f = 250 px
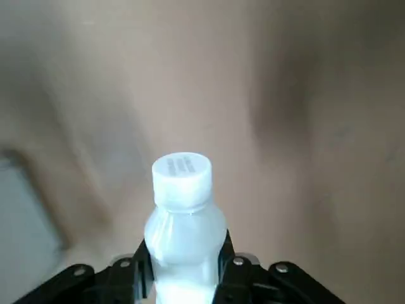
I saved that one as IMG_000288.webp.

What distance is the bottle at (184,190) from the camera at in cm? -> 10.9 cm
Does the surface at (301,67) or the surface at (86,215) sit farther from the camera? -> The surface at (86,215)
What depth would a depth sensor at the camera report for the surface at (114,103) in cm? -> 24.0 cm
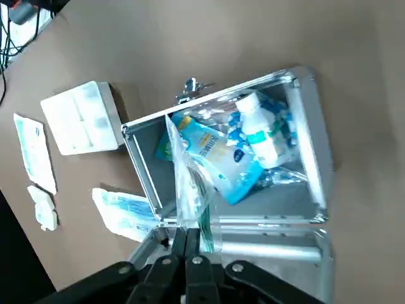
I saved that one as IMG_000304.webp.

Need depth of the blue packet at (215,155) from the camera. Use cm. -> 37.4 cm
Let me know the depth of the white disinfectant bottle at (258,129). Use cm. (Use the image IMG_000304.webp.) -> 30.3 cm
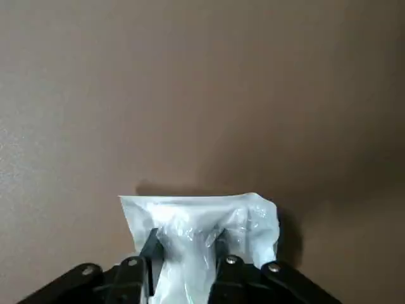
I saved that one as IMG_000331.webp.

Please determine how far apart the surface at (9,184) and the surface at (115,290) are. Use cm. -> 11.5 cm
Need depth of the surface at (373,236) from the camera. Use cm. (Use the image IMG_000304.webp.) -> 34.7 cm
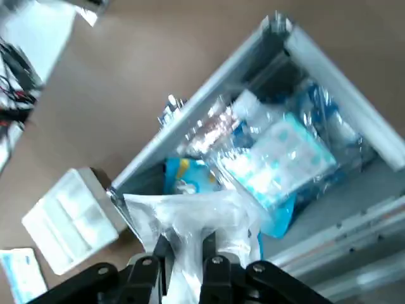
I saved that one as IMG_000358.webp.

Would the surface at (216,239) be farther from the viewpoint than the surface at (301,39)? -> No
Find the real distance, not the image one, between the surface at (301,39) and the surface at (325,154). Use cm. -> 10.7 cm
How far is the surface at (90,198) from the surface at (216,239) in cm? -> 35.4 cm
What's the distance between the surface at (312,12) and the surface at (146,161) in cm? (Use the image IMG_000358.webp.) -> 24.2 cm
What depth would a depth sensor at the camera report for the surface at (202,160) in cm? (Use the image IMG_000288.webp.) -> 12.2 cm
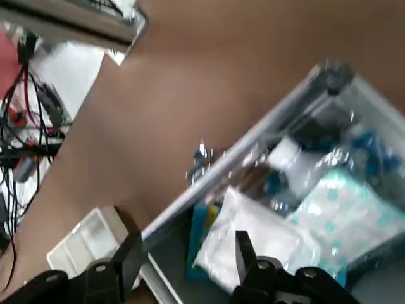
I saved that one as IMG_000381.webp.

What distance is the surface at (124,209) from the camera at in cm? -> 42.6 cm
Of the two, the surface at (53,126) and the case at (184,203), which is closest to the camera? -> The case at (184,203)
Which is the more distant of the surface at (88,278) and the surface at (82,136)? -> The surface at (82,136)
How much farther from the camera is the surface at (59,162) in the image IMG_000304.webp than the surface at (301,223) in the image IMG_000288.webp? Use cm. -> 46.3 cm
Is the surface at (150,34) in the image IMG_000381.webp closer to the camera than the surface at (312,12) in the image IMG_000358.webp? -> No
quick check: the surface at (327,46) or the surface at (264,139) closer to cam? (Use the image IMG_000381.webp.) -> The surface at (264,139)
